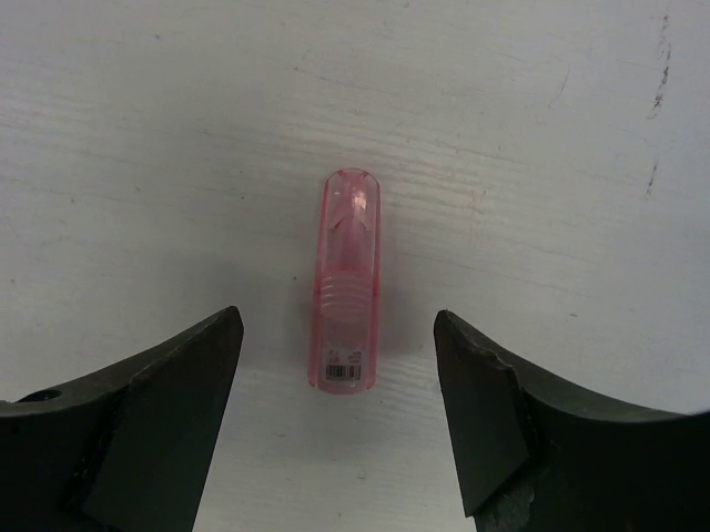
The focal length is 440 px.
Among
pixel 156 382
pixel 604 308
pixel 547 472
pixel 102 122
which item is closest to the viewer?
pixel 547 472

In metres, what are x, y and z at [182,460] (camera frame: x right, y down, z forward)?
(-0.040, 0.044, 0.100)

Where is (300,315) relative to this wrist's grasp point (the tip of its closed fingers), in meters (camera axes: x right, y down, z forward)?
(-0.016, 0.000, 0.024)

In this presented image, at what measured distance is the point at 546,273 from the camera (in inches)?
6.89

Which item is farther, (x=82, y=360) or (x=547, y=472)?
(x=82, y=360)

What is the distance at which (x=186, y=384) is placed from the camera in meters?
0.102

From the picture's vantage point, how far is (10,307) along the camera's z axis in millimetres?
167

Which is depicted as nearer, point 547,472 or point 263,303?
point 547,472

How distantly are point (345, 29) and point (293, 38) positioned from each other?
0.019m

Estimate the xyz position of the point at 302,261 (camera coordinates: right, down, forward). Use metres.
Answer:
(-0.021, -0.005, 0.169)

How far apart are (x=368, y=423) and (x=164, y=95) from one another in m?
0.151

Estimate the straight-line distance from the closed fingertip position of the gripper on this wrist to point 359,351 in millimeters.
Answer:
21

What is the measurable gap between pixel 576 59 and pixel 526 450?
151 millimetres

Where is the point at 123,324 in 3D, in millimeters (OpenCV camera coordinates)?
(-92, 20, 171)

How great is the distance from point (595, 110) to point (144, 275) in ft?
0.605

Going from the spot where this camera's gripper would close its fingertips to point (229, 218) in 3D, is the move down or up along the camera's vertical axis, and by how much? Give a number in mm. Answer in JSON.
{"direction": "up", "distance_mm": 37}

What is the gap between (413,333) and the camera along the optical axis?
0.580 feet

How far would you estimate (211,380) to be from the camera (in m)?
0.119

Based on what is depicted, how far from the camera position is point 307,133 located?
0.161 meters

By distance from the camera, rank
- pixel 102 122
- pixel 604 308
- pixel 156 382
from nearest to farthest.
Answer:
pixel 156 382
pixel 102 122
pixel 604 308

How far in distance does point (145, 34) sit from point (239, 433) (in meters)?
0.157

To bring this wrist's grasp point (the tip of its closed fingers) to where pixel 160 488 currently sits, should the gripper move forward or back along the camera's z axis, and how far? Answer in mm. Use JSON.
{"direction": "back", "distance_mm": 61}

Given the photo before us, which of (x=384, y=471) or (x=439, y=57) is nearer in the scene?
(x=439, y=57)

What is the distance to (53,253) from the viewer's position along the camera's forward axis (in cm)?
16.4

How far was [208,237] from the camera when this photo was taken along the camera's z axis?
0.166 m

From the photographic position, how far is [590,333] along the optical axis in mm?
181

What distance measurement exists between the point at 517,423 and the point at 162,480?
7.2 cm
